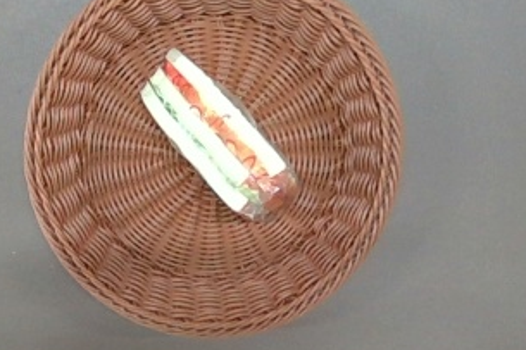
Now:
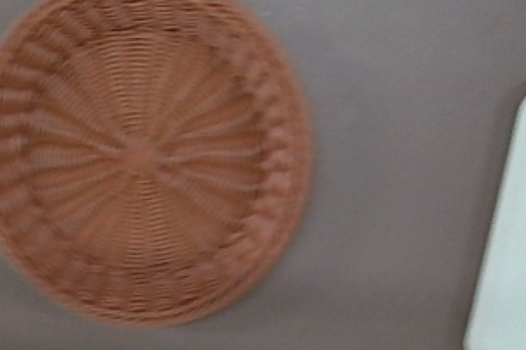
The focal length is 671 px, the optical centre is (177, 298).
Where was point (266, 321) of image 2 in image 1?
[361, 303]
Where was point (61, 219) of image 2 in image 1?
[132, 237]
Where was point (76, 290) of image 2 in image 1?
[165, 309]
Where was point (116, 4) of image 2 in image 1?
out of view
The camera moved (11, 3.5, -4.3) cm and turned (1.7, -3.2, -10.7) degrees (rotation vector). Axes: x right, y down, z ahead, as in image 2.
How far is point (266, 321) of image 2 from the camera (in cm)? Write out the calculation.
Match in image 1: (361, 303)
Lens distortion: small
With the camera's turn undone = (361, 303) rotated by (-1.7, 3.2, 10.7) degrees = (396, 361)
Shift in x = 396 − 266 = 130 px
Pixels from centre = 396 − 177 = 219 px
Depth = (focal length × move right − pixels from centre × move ahead) / shift = (671 × 11 − 219 × (-4.3)) / 130 = (7381 − (-941.7)) / 130 = 8322.7 / 130 = 64.0 cm
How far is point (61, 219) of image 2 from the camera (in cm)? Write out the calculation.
Match in image 1: (132, 237)
Lens distortion: small
With the camera's turn undone = (132, 237) rotated by (-1.7, 3.2, 10.7) degrees = (180, 253)
Shift in x = 180 − 61 = 119 px
Pixels from centre = 180 − 177 = 3 px
Depth = (focal length × move right − pixels from centre × move ahead) / shift = (671 × 11 − 3 × (-4.3)) / 119 = (7381 − (-12.9)) / 119 = 7393.9 / 119 = 62.1 cm
